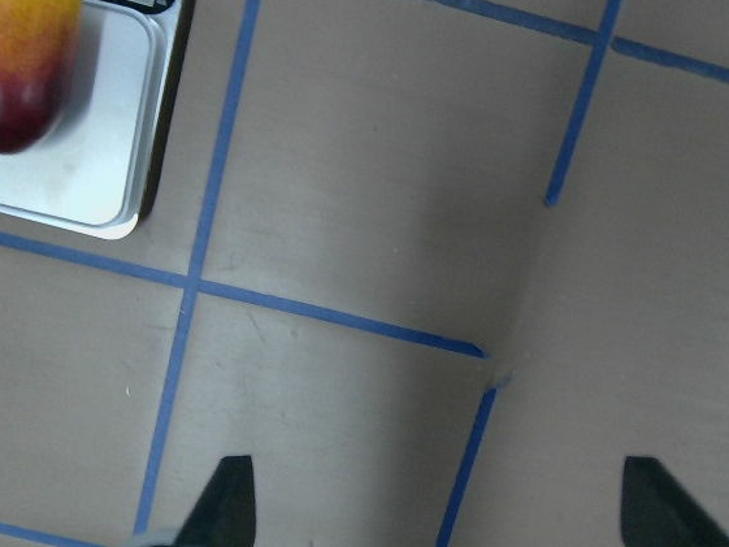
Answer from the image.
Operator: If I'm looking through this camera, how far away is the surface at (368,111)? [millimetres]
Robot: 427 millimetres
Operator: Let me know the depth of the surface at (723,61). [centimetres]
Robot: 42.2 centimetres
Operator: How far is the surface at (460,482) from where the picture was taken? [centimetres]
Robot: 47.0 centimetres
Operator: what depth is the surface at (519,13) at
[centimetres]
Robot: 41.7 centimetres
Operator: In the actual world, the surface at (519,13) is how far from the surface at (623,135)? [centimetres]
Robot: 11.3 centimetres
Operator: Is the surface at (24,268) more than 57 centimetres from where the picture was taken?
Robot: No
